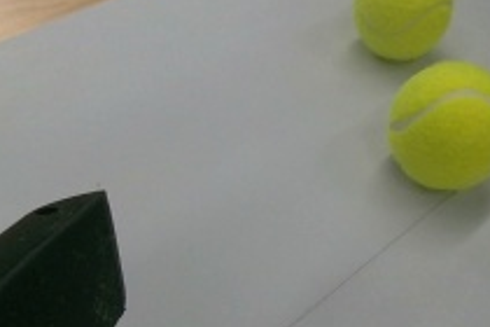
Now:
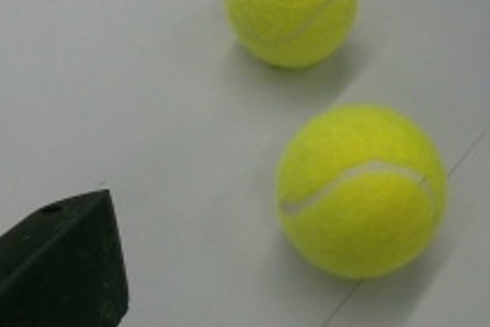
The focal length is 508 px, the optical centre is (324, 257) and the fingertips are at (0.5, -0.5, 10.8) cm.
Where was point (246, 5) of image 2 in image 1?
[372, 6]
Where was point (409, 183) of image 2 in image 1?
out of view
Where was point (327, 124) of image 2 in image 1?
[433, 70]
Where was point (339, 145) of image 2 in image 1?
[442, 78]
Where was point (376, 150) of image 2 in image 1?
[469, 82]
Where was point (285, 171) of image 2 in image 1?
[398, 101]
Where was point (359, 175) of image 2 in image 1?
[455, 98]
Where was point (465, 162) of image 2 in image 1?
out of view
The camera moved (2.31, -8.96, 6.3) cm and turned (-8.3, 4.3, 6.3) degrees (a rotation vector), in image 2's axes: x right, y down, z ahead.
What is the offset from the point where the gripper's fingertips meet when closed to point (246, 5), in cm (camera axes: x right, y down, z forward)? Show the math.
In image 1: (372, 6)
Lens distortion: small
Without the rotation = (372, 6) rotated by (8.3, -4.3, -6.3) degrees = (302, -95)
Shift in y = -95 − 5 = -100 px
Pixels from centre = -95 − 257 = -352 px
Depth = (focal length × move down − pixels from centre × move ahead) ÷ shift = (508 × (-8.96) − (-352) × 6.3) ÷ (-100) = (-4551.68 − (-2217.6)) ÷ (-100) = -2334.08 ÷ (-100) = 23.3 cm
Right of the camera = (x − centre x) × depth ÷ focal length = (246 − 324) × 23.3 ÷ 508 = -3.6 cm
Down from the camera = (y − centre y) × depth ÷ focal length = (5 − 257) × 23.3 ÷ 508 = -11.6 cm
Offset = (right, down, depth) − fingertips = (-3.6, -11.6, 23.3) − (0.5, -0.5, 10.8) = (-4.1, -11.1, 12.5) cm
Between the fingers? no
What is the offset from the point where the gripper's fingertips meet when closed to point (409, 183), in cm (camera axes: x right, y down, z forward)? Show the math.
In image 1: out of view, so can't triangulate
Depth ≈ 17.3 cm
Right of the camera = (x − centre x) × depth ÷ focal length = (409 − 324) × 17.3 ÷ 508 = 2.9 cm
Down from the camera = (y − centre y) × depth ÷ focal length = (183 − 257) × 17.3 ÷ 508 = -2.5 cm
Offset = (right, down, depth) − fingertips = (2.9, -2.5, 17.3) − (0.5, -0.5, 10.8) = (2.4, -2.0, 6.5) cm
Between the fingers? no
